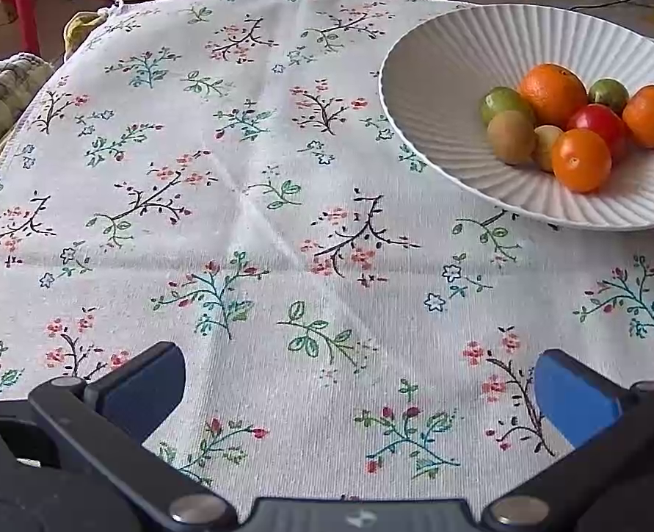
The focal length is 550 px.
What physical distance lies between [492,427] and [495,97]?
0.183 m

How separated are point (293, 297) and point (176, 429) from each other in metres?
0.082

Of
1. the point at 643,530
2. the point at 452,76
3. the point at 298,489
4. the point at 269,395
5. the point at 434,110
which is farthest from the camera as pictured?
the point at 452,76

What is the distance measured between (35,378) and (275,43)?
0.969 feet

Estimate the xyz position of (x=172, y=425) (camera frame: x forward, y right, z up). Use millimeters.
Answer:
(220, -66, -68)

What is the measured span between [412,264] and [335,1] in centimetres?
27.8

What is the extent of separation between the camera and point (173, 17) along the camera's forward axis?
41.1 centimetres

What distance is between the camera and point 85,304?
0.261 meters

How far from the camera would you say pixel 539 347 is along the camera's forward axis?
0.229m

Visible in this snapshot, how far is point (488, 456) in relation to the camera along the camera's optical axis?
0.662 feet

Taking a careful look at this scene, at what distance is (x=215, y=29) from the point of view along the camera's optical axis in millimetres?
406

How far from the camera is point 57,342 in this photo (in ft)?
0.812

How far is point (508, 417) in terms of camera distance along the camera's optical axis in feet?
0.693

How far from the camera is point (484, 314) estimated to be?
9.56 inches

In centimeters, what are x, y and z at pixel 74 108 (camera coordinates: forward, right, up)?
(35.6, -18.5, 11.1)

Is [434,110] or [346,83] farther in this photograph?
[346,83]

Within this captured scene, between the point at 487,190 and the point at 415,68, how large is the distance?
0.364 ft

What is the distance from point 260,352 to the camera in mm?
240

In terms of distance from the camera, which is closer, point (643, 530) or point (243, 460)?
point (643, 530)

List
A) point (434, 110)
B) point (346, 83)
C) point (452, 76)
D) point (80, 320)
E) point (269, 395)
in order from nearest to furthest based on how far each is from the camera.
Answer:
point (269, 395)
point (80, 320)
point (434, 110)
point (452, 76)
point (346, 83)

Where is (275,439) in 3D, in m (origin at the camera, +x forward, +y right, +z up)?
(0.214, -0.021, -0.070)

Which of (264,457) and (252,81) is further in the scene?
(252,81)

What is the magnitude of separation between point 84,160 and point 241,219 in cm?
12.7
